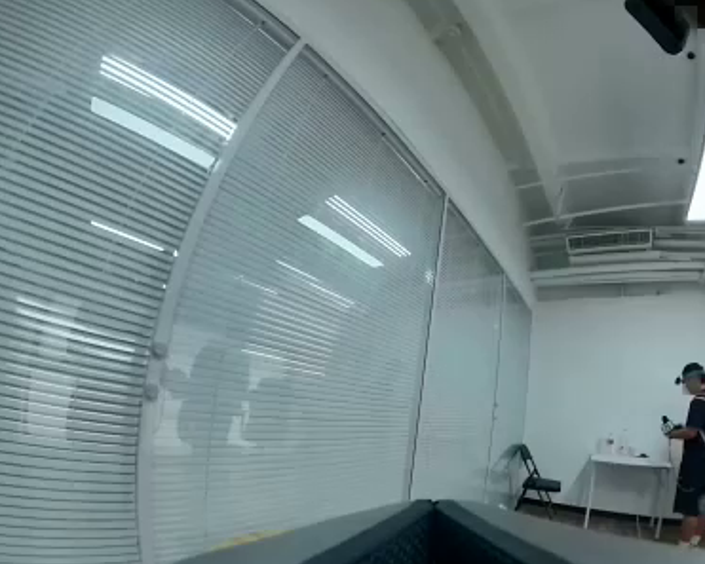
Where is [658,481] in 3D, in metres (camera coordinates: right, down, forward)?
(2.933, 1.832, 1.316)

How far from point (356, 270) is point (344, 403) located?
20.94 inches

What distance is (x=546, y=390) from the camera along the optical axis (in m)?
2.56

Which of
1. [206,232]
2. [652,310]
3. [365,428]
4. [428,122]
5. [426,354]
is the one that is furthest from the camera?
[652,310]

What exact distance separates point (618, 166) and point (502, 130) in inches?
45.69

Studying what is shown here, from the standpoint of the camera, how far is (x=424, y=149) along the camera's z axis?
1.64 meters

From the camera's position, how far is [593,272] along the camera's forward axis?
245.0 centimetres

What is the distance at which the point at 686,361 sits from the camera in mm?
1667

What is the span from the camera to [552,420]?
7.768 feet

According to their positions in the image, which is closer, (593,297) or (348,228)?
(348,228)

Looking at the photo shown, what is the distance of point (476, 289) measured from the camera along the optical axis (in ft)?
6.34

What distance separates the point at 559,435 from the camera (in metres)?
2.24

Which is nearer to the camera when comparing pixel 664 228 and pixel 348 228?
pixel 348 228

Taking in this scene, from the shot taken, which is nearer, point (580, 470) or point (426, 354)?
point (426, 354)

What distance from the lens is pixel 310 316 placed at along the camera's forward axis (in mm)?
1016

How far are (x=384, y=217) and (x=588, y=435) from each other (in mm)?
3033

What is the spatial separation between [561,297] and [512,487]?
2369mm

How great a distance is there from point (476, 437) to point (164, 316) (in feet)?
6.37

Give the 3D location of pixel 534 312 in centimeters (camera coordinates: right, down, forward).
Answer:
(223.3, 30.1, 307.2)

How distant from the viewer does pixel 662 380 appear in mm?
1779

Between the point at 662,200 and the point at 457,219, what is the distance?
2425mm

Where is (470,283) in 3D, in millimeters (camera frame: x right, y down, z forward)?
(800, -8, 1874)

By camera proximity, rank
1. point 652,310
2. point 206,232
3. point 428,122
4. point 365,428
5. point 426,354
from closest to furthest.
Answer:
point 206,232 → point 365,428 → point 426,354 → point 428,122 → point 652,310
